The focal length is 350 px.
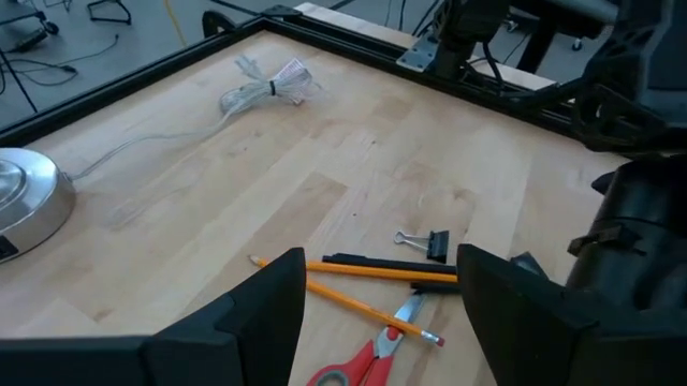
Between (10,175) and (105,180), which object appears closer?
(10,175)

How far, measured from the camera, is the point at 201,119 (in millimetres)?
467

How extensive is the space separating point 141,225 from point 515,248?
0.386m

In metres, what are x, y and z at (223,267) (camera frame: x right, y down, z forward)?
(-0.113, 0.066, 0.321)

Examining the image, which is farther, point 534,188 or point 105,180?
point 534,188

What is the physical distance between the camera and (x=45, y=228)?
318 mm

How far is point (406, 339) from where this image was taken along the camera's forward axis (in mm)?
292

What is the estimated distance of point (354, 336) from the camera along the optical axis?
289 millimetres

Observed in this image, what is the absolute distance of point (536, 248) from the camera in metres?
0.372

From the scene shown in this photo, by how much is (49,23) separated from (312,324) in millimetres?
3124

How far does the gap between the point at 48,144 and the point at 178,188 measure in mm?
178

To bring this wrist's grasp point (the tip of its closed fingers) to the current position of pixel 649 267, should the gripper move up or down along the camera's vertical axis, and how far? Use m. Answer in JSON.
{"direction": "down", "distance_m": 0.020}

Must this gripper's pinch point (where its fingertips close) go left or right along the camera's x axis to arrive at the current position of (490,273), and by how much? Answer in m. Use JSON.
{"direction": "right", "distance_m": 0.025}

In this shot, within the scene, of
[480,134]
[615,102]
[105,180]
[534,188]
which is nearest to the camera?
[615,102]

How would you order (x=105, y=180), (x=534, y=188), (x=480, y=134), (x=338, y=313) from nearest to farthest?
(x=338, y=313), (x=105, y=180), (x=534, y=188), (x=480, y=134)

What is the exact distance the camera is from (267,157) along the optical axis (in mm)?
428

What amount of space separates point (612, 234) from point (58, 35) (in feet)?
10.415

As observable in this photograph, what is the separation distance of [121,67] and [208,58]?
6.671 feet

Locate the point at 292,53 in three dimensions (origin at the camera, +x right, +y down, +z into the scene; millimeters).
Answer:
(-96, -256, 616)

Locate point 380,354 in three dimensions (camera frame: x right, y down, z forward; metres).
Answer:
(0.027, 0.126, 0.277)

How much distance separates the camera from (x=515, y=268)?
0.283ft

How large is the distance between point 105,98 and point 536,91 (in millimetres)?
618

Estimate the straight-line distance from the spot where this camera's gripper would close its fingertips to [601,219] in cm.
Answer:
18.5

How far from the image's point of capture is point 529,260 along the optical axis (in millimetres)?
346

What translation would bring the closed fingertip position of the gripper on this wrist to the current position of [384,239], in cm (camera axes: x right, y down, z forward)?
(3.0, 2.5, 25.1)

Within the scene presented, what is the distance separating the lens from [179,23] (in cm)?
262.5

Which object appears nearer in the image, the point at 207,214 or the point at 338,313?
the point at 338,313
